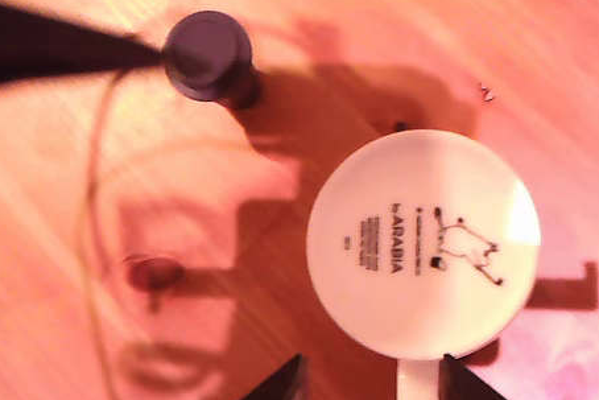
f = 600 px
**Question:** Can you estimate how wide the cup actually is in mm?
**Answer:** approximately 68 mm

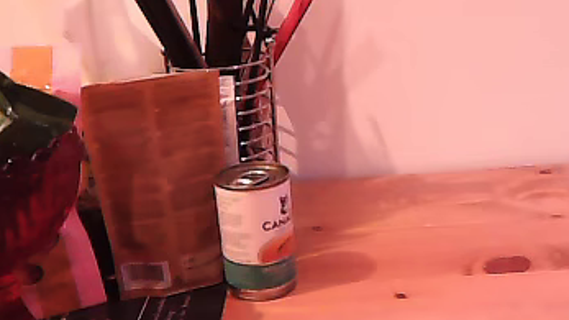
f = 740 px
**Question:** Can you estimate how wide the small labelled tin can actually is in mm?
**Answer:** approximately 50 mm

